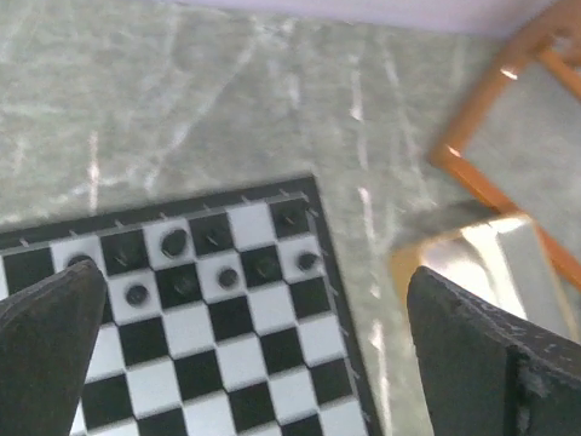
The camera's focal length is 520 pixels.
Q: lateral offset of the board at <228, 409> from the gripper fingers?
A: Left 1.1 inches.
Q: Say how far the tool tip is from the black pawn at <174, 242>.
A: ~9.3 inches.
Q: Along the approach vector, what's the offset from the TCP to the board?
A: ~1.7 inches.
